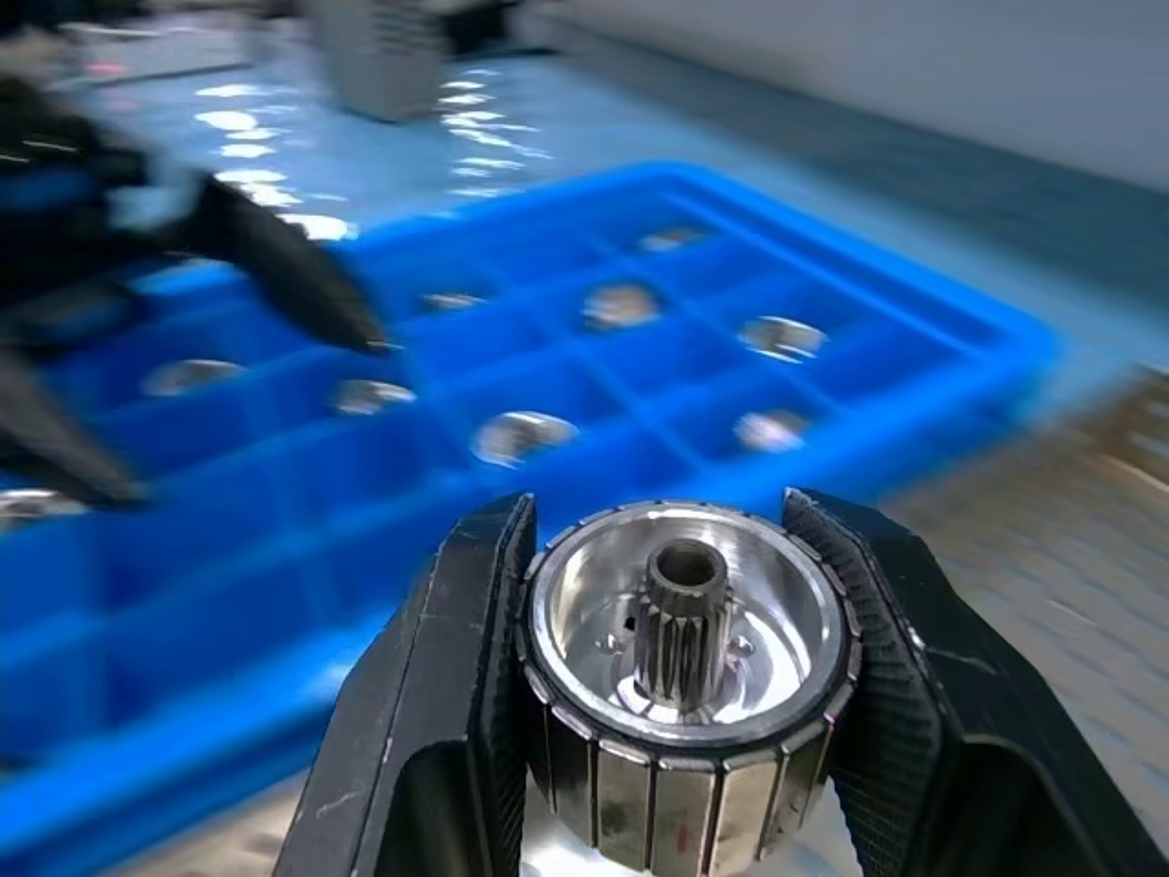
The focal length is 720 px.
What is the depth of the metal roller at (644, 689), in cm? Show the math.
True size ≈ 3.1 cm
Opposite edges: (528, 689), (852, 689)
Size in the image = 852 - 528 = 324 px
Distance from the camera = focal length · true size / size in the image = 720 · 3.1 / 324 = 6.9 cm
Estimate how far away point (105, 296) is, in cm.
18.0
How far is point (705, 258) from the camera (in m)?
0.315
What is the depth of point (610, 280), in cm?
30.4
